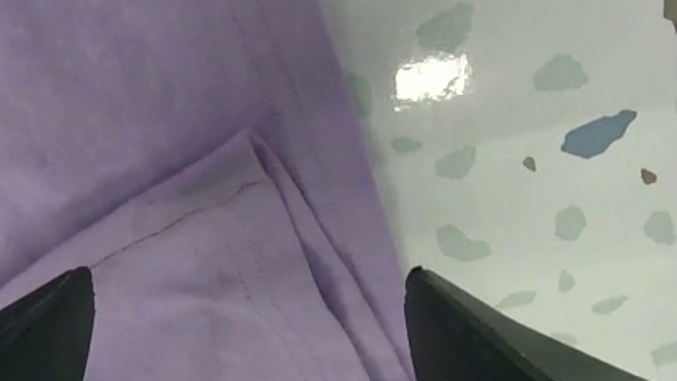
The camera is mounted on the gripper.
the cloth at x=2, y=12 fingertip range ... 4 in.
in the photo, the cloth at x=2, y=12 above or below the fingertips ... Above.
